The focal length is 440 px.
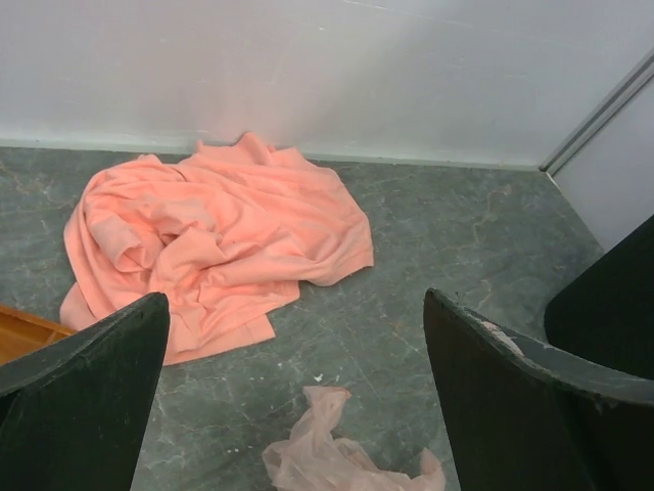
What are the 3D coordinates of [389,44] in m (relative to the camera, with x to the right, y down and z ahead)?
(0.086, -0.277, 0.613)

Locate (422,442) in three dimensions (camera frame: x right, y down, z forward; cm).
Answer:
(10.4, 21.7, 49.0)

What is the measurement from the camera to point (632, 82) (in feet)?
2.596

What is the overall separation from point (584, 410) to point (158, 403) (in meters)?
0.429

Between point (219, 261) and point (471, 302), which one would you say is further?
point (471, 302)

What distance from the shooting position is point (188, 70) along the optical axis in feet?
1.841

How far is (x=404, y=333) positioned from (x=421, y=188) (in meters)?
0.285

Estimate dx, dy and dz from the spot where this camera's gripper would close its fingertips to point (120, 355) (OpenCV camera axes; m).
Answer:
(-0.040, 0.008, -0.044)

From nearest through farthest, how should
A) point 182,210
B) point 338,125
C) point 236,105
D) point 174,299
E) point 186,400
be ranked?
1. point 186,400
2. point 174,299
3. point 182,210
4. point 236,105
5. point 338,125

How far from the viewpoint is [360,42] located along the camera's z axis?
1.963 ft

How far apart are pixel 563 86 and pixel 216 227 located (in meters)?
0.634

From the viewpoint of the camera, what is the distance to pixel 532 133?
848 millimetres

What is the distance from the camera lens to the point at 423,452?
45.1 cm

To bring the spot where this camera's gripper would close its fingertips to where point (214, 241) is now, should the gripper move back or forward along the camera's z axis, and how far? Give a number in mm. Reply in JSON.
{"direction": "forward", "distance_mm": 344}

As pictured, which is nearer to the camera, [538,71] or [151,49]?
[151,49]

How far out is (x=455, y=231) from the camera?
2.348ft

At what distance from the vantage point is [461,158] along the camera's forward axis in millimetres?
837

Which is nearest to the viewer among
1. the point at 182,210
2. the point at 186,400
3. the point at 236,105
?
the point at 186,400

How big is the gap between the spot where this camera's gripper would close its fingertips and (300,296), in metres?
0.405

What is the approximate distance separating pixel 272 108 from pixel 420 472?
1.657 feet

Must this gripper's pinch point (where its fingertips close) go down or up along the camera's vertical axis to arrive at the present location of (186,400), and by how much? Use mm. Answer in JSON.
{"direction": "down", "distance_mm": 136}

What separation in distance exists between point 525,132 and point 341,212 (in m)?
0.436

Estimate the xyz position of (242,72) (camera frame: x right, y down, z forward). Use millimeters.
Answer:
(-114, -232, 585)

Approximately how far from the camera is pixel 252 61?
22.69 inches

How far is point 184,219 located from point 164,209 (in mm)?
27

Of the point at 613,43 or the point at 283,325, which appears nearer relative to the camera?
the point at 283,325

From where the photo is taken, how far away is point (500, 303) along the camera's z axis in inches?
25.78
